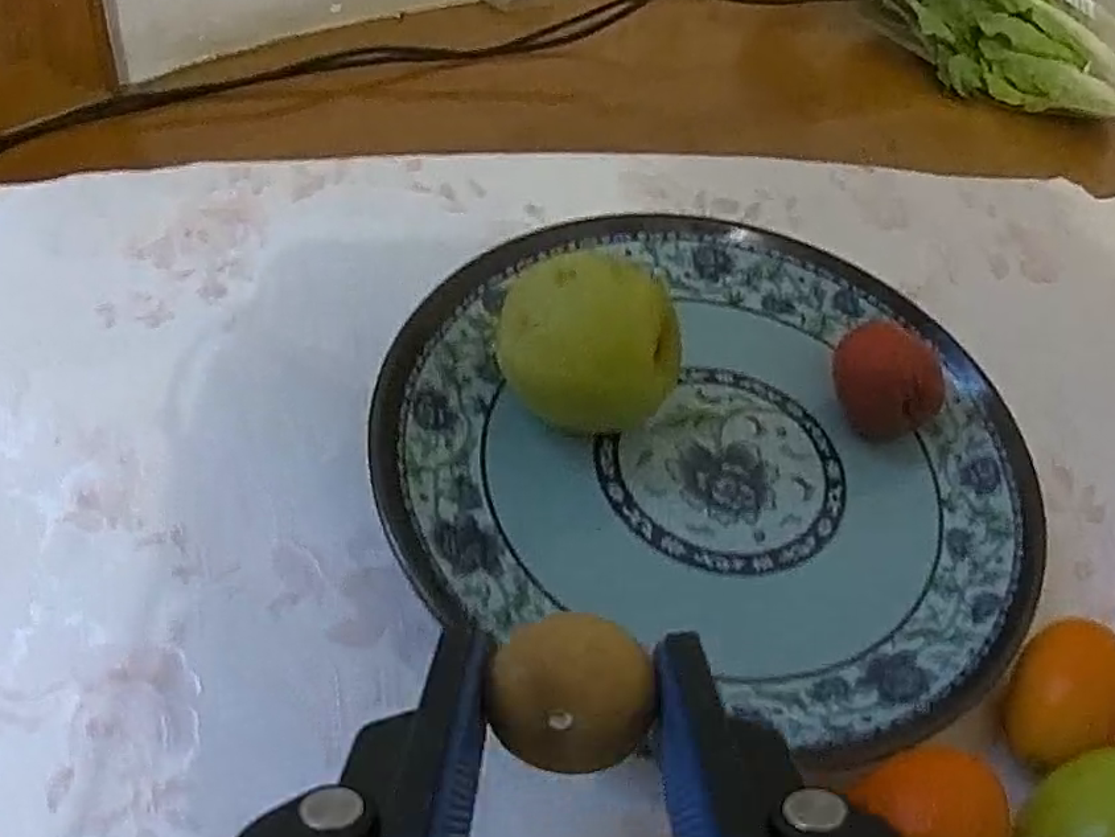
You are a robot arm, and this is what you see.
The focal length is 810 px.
Estimate the green apple near [591, 340]'s real width, not how big it looks in the image. [cm]
Answer:
4.4 cm
Judging from the image, how far is the small brown round fruit near [568, 698] from the blue-and-white floral ceramic plate near [855, 585] in cm?
Answer:
10.6 cm
Depth check: which is nearer the camera, the blue-and-white floral ceramic plate or the small brown round fruit near [568, 698]?
Answer:
the small brown round fruit
